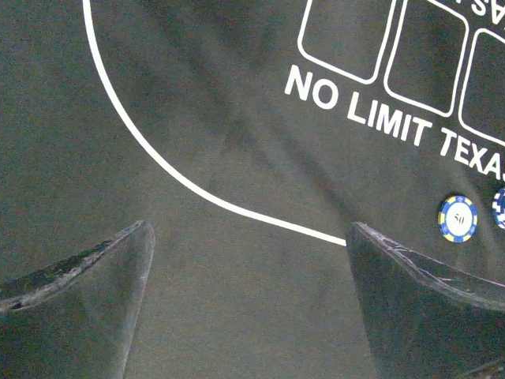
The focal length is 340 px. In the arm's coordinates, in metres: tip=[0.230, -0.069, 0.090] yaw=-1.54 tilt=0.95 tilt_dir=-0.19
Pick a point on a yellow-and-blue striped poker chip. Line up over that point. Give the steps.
Yellow-and-blue striped poker chip: pixel (457, 216)
Spot straight below the gripper: (211, 220)
Gap right in the picture: about 0.210 m
Gap up in the picture: about -0.001 m
Picture right, in the arm's axes = (cos(yaw), sin(yaw)) = (cos(-1.54), sin(-1.54)) = (0.031, -1.000)
Picture up, in the arm's axes = (-sin(yaw), cos(yaw)) = (1.000, 0.031)
Move = gap right * picture right + gap up * picture up = 0.210 * (0.031, -1.000) + (-0.001) * (1.000, 0.031) = (0.006, -0.210) m
Goal = tip + move = (0.230, -0.069) + (0.006, -0.210) = (0.236, -0.279) m
Length of the move = sqrt(0.006^2 + (-0.210)^2) = 0.210 m
Lined up before moving (within 0.02 m)? 0.210 >= 0.02, so no
